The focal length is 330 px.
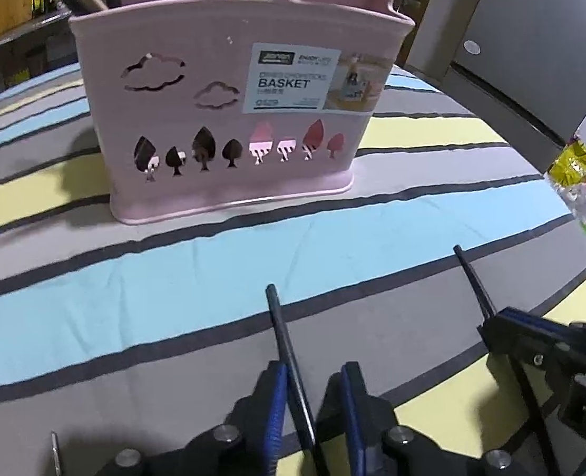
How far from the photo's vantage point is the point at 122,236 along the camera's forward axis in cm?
14.4

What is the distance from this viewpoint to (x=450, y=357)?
0.130 m

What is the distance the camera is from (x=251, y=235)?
6.14 inches

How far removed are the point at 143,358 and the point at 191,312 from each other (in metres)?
0.028

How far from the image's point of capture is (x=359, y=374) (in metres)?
0.102

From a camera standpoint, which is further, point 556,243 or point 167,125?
point 556,243

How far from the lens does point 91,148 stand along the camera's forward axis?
18.9cm

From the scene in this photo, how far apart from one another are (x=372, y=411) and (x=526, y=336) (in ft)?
0.312

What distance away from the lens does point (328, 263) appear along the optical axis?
153 mm

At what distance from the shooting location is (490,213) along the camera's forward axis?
202 millimetres

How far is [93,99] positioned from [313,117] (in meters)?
0.101

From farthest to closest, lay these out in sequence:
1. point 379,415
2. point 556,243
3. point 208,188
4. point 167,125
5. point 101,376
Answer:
point 556,243
point 208,188
point 167,125
point 101,376
point 379,415

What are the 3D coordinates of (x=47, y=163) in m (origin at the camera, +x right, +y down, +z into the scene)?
(-0.172, -0.060, 0.176)

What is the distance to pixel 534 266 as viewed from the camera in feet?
0.583

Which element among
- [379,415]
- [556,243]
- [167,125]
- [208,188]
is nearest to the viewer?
[379,415]

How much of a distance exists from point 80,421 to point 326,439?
0.317 ft

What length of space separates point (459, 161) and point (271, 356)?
0.717ft

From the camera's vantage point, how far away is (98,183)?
169 mm

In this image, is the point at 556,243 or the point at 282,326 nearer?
the point at 282,326

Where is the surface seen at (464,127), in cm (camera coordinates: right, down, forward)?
(17.0, -11.9, 28.5)

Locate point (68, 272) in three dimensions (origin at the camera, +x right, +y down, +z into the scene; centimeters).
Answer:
(-10.7, 1.2, 12.7)

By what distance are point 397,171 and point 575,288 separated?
0.544 ft
